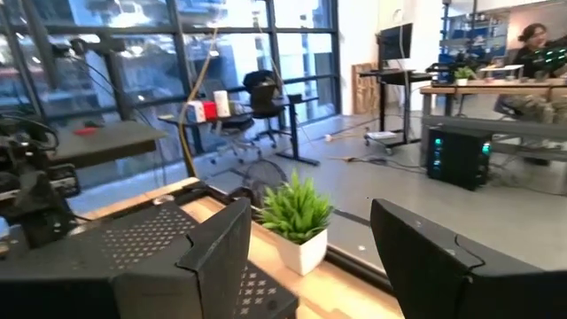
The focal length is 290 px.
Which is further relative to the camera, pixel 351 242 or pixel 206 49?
pixel 206 49

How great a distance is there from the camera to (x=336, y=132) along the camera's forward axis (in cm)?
432.3

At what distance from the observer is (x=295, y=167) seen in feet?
10.808

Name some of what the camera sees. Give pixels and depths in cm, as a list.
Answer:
- small green potted plant [297, 213]: 45.0 cm

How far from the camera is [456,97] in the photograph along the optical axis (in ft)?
8.784

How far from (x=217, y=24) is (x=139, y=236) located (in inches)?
153.87

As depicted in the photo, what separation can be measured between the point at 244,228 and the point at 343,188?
2692 mm

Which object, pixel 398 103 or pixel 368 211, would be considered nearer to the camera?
pixel 368 211

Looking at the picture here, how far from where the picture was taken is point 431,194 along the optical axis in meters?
2.447

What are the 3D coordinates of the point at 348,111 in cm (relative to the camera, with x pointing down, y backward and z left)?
(-86.6, -514.7, -107.0)

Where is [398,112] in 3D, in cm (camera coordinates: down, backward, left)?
(-70.3, -424.2, -161.8)

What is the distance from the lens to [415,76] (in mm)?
2965

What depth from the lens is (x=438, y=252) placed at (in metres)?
0.067

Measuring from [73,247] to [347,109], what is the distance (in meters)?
5.062

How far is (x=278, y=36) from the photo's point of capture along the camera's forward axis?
435.7 cm

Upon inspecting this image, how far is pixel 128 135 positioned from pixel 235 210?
1.138 meters

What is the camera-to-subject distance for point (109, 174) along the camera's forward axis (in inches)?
124.24

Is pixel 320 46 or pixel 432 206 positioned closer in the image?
pixel 432 206
